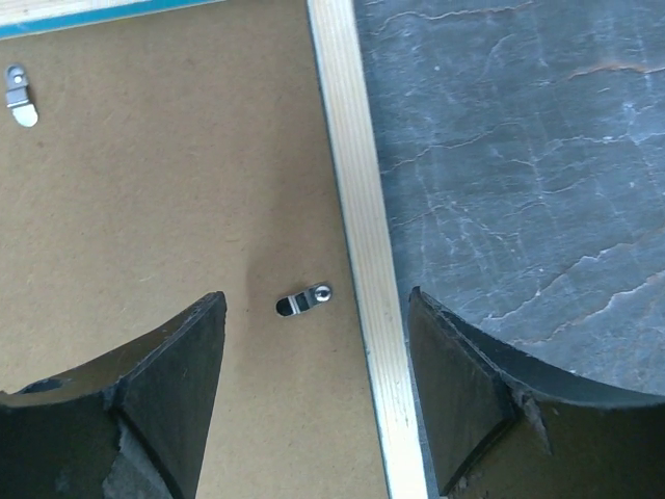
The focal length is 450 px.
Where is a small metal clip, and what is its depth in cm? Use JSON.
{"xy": [21, 106], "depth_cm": 16.7}
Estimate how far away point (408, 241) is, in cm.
18.6
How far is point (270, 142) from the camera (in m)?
0.175
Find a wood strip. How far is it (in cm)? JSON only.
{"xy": [334, 23], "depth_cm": 16.9}
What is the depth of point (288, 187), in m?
0.177
